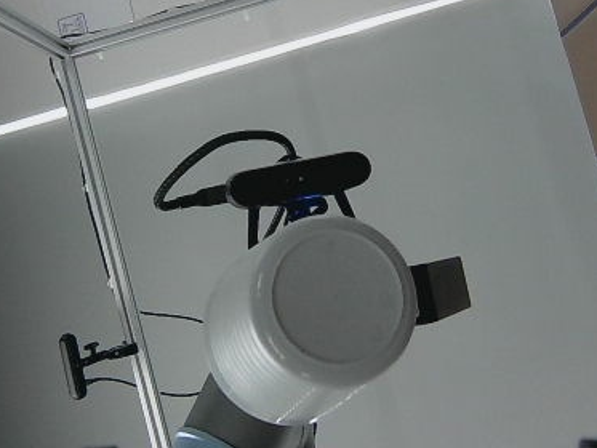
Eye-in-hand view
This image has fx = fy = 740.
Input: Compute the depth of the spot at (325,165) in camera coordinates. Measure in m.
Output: 0.471 m, roughly.
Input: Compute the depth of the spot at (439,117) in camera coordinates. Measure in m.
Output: 2.241 m, roughly.
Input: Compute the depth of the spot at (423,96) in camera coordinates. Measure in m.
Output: 2.245 m, roughly.
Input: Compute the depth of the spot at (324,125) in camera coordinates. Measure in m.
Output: 2.289 m, roughly.
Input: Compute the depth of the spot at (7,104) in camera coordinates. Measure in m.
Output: 2.496 m, roughly.
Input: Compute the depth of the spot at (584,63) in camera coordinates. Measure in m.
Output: 1.319 m, roughly.
